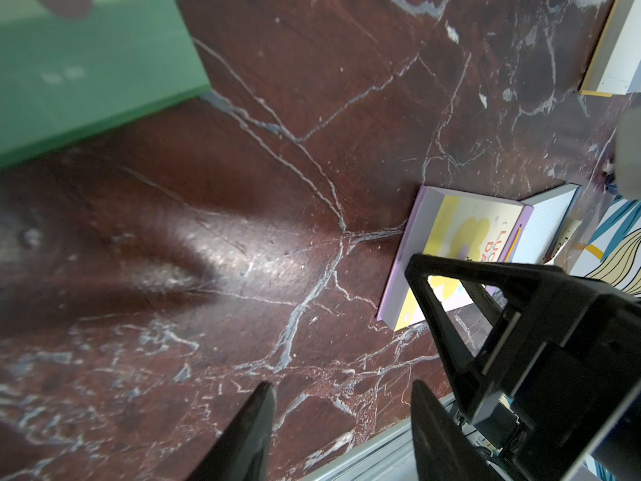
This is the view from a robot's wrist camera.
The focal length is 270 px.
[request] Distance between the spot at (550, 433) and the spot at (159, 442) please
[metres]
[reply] 0.158 m
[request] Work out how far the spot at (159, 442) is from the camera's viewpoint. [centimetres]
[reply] 12.8 cm
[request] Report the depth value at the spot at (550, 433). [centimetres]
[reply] 8.5 cm
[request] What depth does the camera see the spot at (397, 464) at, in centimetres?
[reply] 35.3 cm
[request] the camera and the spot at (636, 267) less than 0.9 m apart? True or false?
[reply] true
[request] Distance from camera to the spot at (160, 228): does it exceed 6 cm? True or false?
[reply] true
